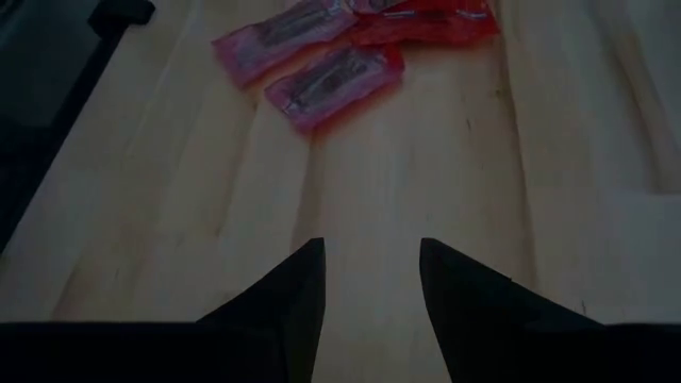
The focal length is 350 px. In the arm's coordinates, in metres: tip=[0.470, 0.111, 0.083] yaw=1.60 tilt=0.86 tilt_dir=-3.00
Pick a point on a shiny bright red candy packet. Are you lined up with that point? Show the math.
Shiny bright red candy packet: at (450, 21)
Where the gripper would land if lowered straight down: (385, 305)
Offset right in the image ≈ 0.064 m
Offset up in the image ≈ 0.211 m
Image right, in the arm's axes = (cos(yaw), sin(yaw)) = (cos(1.60), sin(1.60)) = (-0.029, 1.000)
Image up, in the arm's axes = (-sin(yaw), cos(yaw)) = (-1.000, -0.029)
Move = offset right · image right + offset up · image up = 0.064 · (-0.029, 1.000) + 0.211 · (-1.000, -0.029) = (-0.213, 0.058) m
Target = tip + move = (0.470, 0.111) + (-0.213, 0.058) = (0.257, 0.169) m
Length of the move = √((-0.213)² + 0.058²) = 0.221 m
Lined up (within 0.02 m)? 0.221 ≥ 0.02, so no
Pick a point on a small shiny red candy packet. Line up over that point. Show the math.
Small shiny red candy packet: at (344, 76)
Where the gripper would land if lowered straight down: (385, 305)
Offset right in the image ≈ -0.020 m
Offset up in the image ≈ 0.163 m
Image right, in the arm's axes = (cos(yaw), sin(yaw)) = (cos(1.60), sin(1.60)) = (-0.029, 1.000)
Image up, in the arm's axes = (-sin(yaw), cos(yaw)) = (-1.000, -0.029)
Move = offset right · image right + offset up · image up = -0.020 · (-0.029, 1.000) + 0.163 · (-1.000, -0.029) = (-0.162, -0.025) m
Target = tip + move = (0.470, 0.111) + (-0.162, -0.025) = (0.308, 0.086) m
Length of the move = √((-0.162)² + (-0.025)²) = 0.164 m
Lined up already (within 0.02 m)? 0.164 ≥ 0.02, so no
